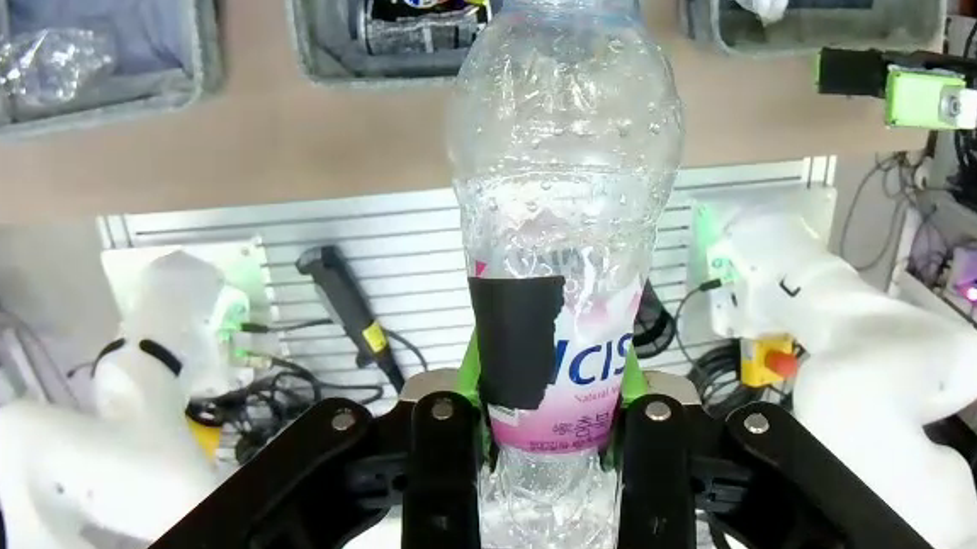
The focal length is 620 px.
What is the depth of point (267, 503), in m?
0.083
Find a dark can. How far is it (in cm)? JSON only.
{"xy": [430, 19], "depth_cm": 49.7}
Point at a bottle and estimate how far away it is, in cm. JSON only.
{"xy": [566, 133], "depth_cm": 10.3}
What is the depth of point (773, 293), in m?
0.719
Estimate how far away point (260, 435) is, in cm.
83.3
